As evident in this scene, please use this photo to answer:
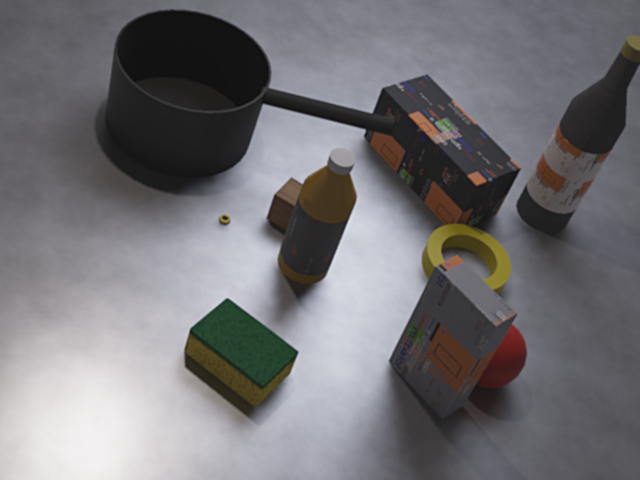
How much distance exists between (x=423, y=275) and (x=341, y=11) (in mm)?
539

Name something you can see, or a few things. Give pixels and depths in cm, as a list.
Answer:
- bottle (319, 220): 134.5 cm

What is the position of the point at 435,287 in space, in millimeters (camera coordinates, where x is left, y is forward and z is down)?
(-125, 1265, 51)

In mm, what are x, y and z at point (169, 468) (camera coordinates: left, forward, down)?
(154, 1202, 234)

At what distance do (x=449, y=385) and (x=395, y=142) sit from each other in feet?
1.34

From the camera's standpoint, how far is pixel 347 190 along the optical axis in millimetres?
1333

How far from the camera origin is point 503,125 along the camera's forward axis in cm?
173.9

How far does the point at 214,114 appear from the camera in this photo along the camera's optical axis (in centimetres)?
141.8

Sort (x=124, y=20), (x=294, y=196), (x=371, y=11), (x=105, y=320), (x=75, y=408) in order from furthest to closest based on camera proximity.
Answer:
(x=371, y=11), (x=124, y=20), (x=294, y=196), (x=105, y=320), (x=75, y=408)

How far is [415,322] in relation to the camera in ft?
4.30

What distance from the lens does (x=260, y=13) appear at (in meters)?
1.77

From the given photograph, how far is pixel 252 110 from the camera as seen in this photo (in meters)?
1.46

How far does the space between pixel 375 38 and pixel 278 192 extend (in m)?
0.45

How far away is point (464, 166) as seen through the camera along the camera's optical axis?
4.939 ft

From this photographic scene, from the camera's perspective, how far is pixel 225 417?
1262mm

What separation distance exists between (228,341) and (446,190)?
0.41 m

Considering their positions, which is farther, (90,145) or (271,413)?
(90,145)

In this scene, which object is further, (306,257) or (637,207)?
(637,207)
